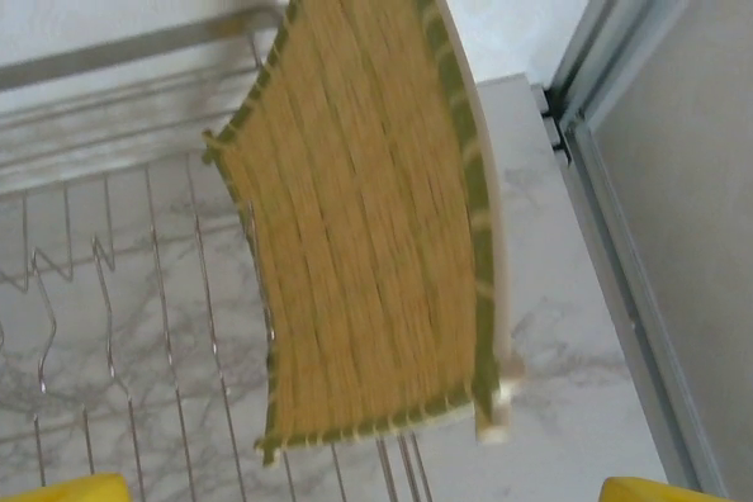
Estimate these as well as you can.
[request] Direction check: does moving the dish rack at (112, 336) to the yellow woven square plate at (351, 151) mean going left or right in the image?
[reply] right
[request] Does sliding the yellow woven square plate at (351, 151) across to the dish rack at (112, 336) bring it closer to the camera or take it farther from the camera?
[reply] farther
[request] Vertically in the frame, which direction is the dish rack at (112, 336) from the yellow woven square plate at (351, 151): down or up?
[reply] down
